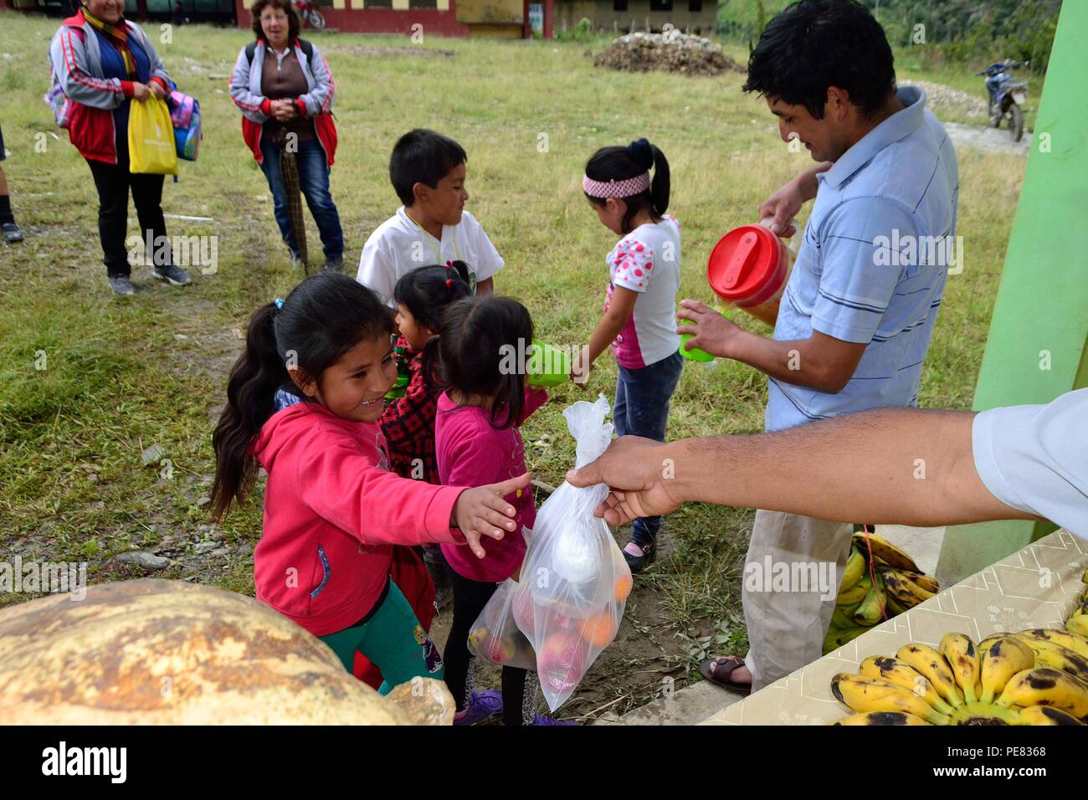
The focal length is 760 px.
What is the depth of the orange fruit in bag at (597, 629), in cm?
214.5
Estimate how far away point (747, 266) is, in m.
2.566
